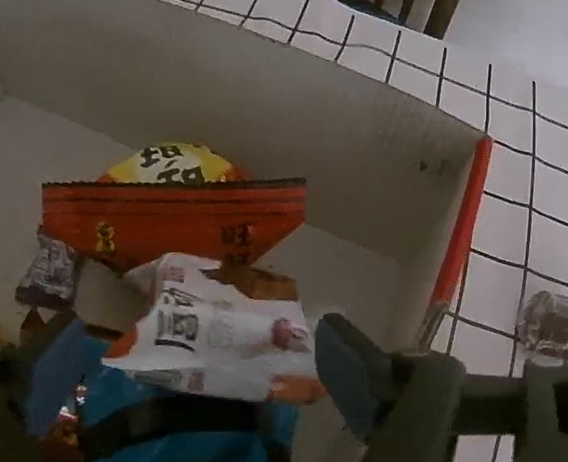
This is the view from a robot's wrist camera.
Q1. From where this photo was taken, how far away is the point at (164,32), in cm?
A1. Roughly 26.4 centimetres from the viewpoint.

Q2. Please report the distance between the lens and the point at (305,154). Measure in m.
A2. I'd say 0.286 metres.

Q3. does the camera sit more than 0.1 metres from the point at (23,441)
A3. Nope

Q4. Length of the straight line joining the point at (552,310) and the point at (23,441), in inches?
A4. My estimate is 11.0 inches.

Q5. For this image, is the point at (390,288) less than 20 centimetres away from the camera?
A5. Nope

